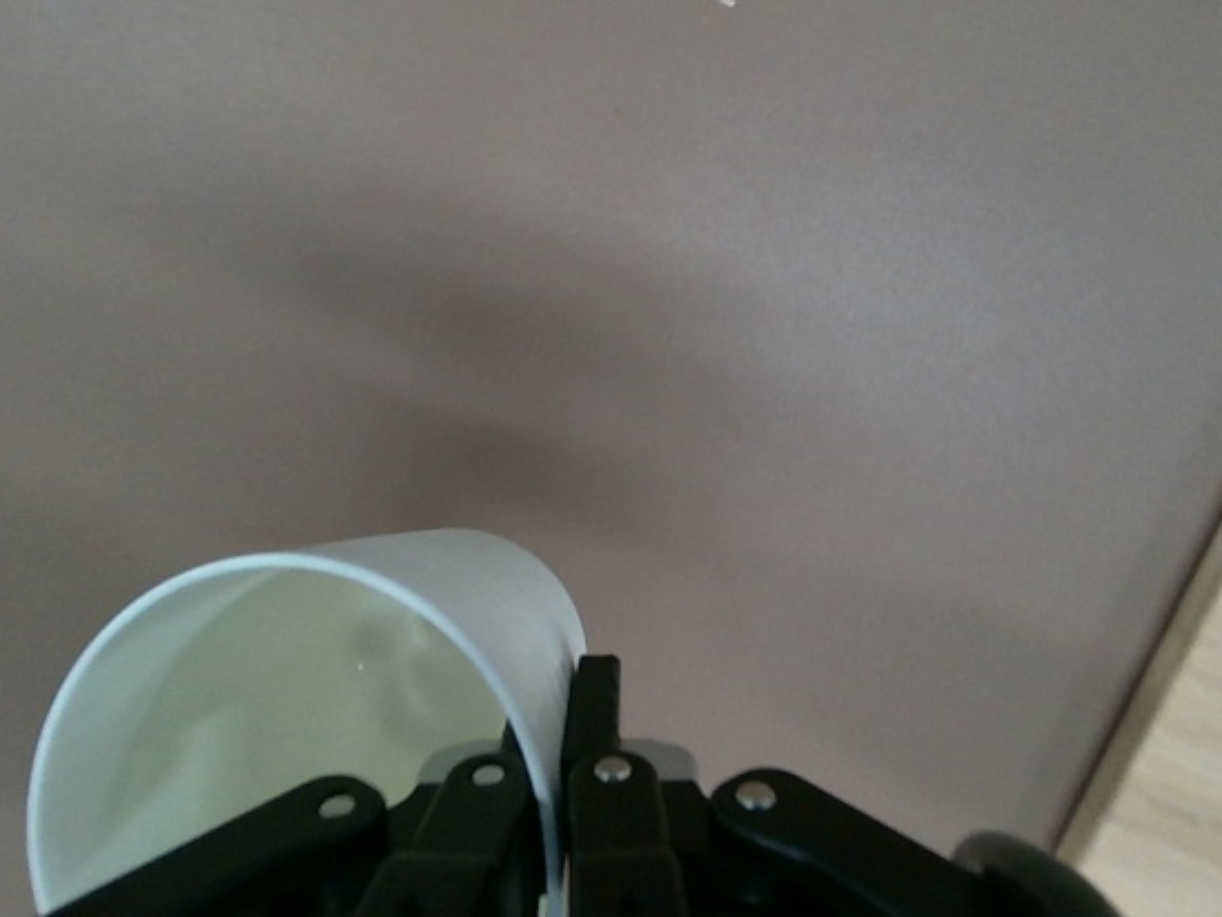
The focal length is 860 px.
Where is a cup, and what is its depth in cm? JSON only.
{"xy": [261, 673], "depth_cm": 18.2}
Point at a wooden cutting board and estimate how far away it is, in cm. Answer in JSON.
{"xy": [1216, 760], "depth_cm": 29.2}
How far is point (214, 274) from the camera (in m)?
0.316
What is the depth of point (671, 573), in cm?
31.4
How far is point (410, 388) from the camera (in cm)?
31.5
